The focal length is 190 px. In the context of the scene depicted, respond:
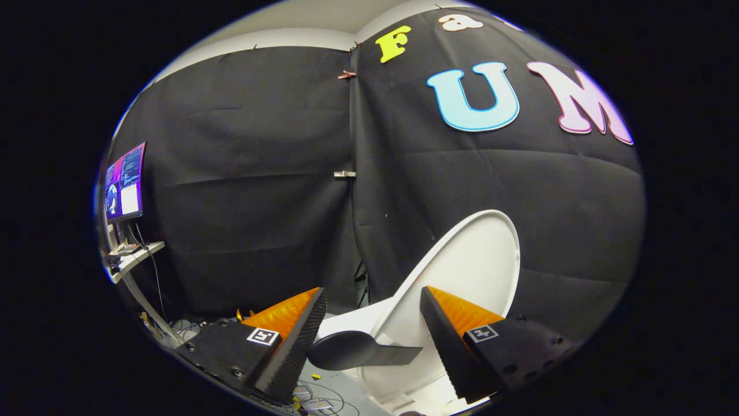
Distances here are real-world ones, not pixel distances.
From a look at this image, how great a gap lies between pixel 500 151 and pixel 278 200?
0.882 metres

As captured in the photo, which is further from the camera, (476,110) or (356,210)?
(356,210)

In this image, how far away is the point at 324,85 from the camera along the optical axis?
0.824 metres

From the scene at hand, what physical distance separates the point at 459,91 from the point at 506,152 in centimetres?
32.6

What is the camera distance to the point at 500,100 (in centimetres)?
39.1

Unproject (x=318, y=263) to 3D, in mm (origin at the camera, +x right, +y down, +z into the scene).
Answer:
(-290, 286, 935)

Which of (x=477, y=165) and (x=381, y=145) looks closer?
(x=477, y=165)

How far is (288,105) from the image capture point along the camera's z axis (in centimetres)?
71.8

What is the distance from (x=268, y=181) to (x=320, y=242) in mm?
429

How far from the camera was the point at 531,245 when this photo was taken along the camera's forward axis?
16.16 inches

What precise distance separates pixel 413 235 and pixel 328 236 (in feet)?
1.388

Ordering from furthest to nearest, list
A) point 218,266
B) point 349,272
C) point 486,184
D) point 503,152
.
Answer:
point 349,272, point 218,266, point 486,184, point 503,152

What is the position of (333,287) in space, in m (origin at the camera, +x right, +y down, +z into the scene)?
(-0.235, 0.480, 1.014)

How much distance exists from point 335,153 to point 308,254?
23.73 inches

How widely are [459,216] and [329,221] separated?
2.000ft

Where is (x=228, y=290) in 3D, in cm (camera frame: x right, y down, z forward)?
(-75.0, 44.4, 69.1)

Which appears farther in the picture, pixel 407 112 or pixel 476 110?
pixel 407 112

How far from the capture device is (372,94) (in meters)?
0.885

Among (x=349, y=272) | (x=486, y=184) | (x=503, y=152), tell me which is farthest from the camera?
(x=349, y=272)

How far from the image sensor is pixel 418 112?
2.231 ft

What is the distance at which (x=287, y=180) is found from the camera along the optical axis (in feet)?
2.549

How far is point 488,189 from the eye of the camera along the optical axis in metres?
0.519

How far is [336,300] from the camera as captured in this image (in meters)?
1.030
